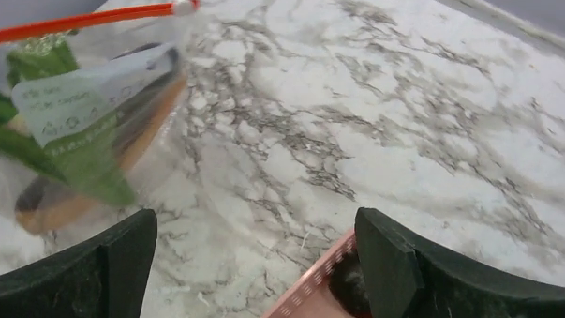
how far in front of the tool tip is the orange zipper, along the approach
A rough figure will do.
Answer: 6in
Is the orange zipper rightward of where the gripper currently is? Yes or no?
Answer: no
